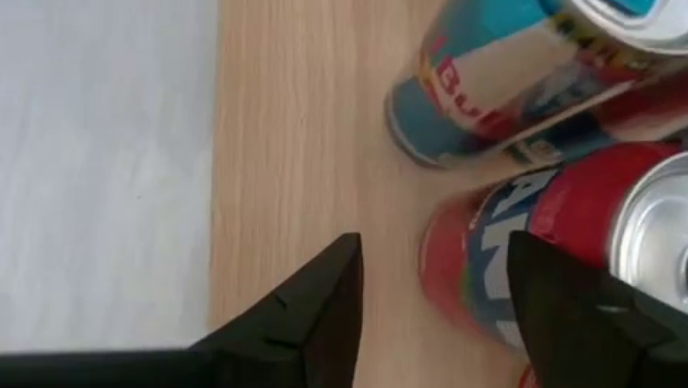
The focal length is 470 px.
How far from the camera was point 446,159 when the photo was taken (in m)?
0.193

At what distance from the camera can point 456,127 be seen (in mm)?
153

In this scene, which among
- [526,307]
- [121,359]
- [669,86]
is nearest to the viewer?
[121,359]

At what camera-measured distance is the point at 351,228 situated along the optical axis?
0.212 m

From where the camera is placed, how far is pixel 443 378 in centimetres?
21.0

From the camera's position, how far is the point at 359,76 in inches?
8.57

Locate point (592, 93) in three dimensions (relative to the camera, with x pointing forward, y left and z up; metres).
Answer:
(0.109, -0.061, 0.025)

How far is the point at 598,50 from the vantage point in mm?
91

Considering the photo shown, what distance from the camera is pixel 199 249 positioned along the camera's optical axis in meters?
0.248

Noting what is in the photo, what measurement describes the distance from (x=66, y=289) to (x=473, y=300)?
0.195 meters

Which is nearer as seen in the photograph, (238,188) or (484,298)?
(484,298)

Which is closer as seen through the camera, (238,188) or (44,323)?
(238,188)

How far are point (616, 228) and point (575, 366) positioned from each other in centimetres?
3.8

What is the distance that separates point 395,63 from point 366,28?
0.021 m

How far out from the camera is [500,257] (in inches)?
5.28

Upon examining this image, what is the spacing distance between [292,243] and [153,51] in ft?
0.434

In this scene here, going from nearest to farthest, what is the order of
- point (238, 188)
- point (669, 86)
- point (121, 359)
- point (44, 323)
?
point (121, 359) < point (669, 86) < point (238, 188) < point (44, 323)

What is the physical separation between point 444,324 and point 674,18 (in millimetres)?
157

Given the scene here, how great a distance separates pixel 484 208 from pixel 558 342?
0.078 metres

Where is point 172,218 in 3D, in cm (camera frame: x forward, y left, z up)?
(24.8, 8.6, -1.2)

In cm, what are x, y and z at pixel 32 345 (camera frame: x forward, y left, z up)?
(23.4, 14.4, -7.0)

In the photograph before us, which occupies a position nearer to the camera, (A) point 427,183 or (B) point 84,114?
(A) point 427,183

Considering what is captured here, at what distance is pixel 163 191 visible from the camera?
0.249 m
